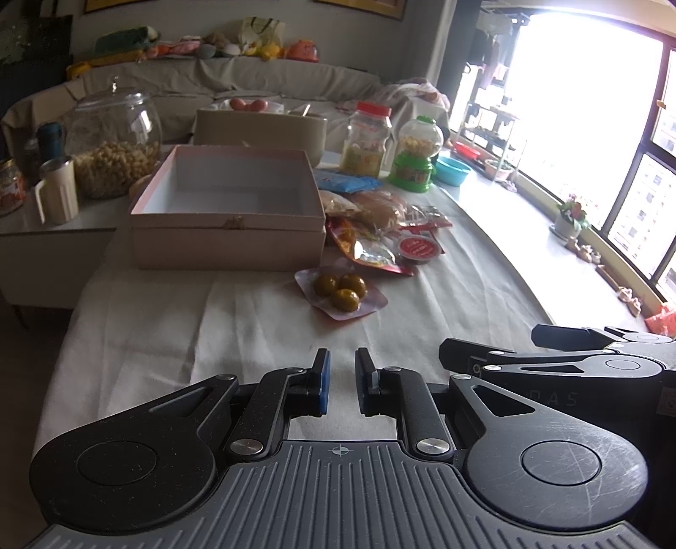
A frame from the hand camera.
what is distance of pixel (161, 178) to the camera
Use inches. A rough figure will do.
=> 13 inches.
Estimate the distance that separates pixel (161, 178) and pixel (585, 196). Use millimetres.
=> approx 3186 millimetres
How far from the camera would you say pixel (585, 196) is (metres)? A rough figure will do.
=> The camera is 2.18 metres from pixel (585, 196).
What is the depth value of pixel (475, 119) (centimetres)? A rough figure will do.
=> Roughly 333 centimetres from the viewpoint.
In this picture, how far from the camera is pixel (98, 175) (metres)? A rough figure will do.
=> Roughly 0.55 metres.
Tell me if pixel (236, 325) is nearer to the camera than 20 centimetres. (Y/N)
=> N
